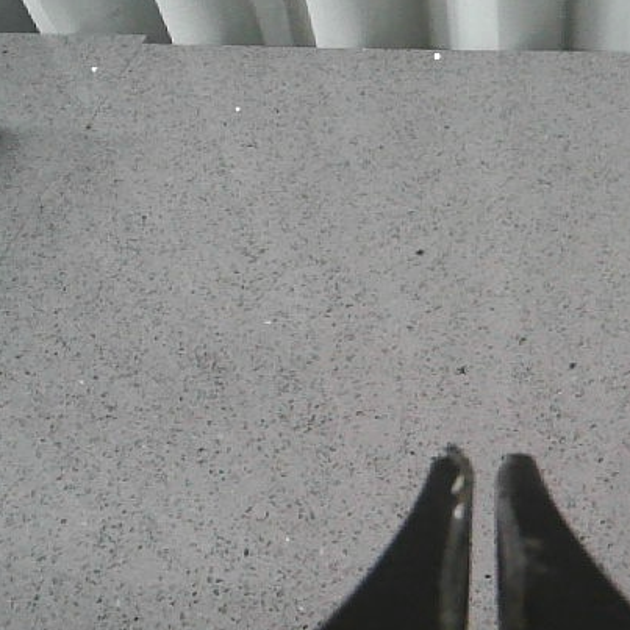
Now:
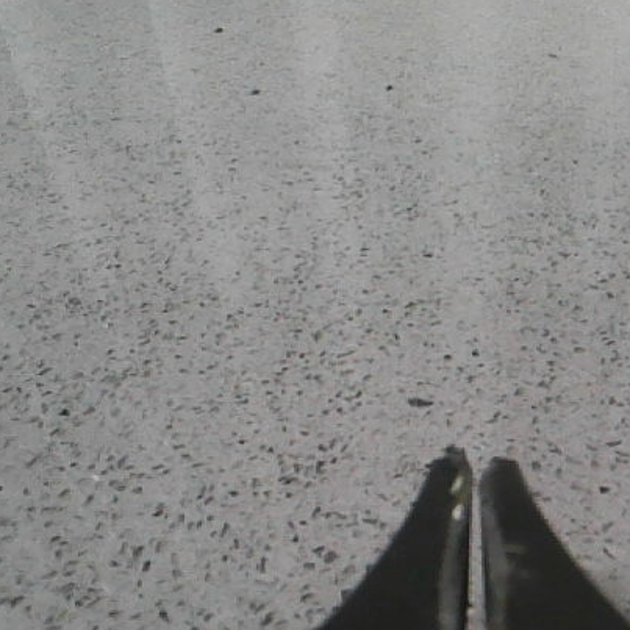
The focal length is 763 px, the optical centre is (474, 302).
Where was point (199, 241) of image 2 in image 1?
hidden
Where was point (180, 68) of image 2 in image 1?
[395, 325]
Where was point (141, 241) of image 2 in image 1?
hidden
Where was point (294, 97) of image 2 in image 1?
[493, 381]
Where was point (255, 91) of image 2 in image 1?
[460, 367]
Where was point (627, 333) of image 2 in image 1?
out of view
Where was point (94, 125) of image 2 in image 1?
[343, 426]
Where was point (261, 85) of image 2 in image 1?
[464, 357]
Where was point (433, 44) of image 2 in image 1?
[607, 279]
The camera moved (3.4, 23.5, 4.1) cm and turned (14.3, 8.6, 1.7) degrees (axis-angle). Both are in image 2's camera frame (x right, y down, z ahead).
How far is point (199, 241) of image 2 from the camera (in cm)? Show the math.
In image 1: hidden, so can't triangulate
Depth by eye ~ 24.8 cm
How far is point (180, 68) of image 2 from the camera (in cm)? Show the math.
In image 1: (395, 325)
Lens distortion: small
Corrected for the turn = (395, 325) rotated by (-14.3, -8.6, -1.7) degrees = (274, 529)
Disparity in y = 529 - 68 = 461 px
Pixels from centre = 529 - 302 = 227 px
Depth = (focal length * move down - pixels from centre * move ahead) / disparity = (763 * 23.5 - 227 * 4.1) / 461 = (17930.5 - 930.7) / 461 = 16999.8 / 461 = 36.9 cm
